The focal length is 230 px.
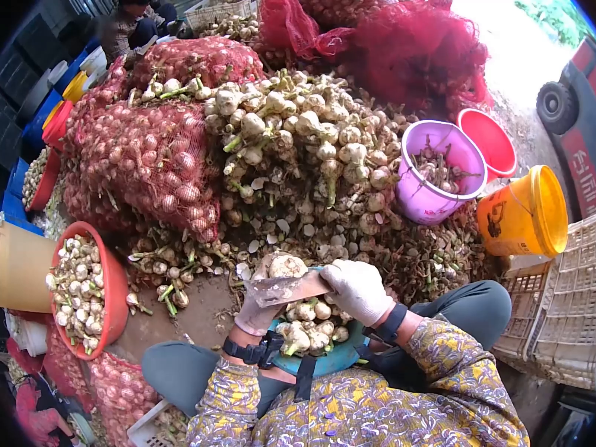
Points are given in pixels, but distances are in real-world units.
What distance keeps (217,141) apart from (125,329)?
852 mm

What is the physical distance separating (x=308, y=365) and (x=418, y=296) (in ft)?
1.399

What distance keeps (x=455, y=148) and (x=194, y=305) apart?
3.300 feet

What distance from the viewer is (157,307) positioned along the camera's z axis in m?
0.707

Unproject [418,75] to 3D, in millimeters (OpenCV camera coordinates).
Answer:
(551, -689, 781)

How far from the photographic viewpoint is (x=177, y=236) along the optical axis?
25.67 inches

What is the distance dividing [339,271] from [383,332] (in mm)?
125

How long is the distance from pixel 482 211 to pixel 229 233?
35.70 inches

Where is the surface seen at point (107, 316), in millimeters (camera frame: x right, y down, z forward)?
(-651, 312, 525)

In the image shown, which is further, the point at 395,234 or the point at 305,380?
the point at 395,234

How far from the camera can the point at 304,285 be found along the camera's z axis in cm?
32.9

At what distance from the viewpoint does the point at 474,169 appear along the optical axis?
51.1cm

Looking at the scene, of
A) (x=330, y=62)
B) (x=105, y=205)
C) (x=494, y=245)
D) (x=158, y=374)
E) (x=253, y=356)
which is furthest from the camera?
(x=330, y=62)

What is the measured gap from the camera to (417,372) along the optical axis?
1.072ft

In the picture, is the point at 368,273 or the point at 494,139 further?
the point at 494,139

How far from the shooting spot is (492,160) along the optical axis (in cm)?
64.5

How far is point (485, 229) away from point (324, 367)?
2.294 ft

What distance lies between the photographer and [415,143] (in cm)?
60.2

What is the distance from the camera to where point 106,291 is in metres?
0.545

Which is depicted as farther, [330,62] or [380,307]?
[330,62]

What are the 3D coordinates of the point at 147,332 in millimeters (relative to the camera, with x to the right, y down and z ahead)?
(-595, 425, 682)

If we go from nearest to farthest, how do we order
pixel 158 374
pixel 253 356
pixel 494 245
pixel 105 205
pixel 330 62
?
pixel 253 356
pixel 158 374
pixel 494 245
pixel 105 205
pixel 330 62

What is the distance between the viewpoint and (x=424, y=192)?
51.6 cm
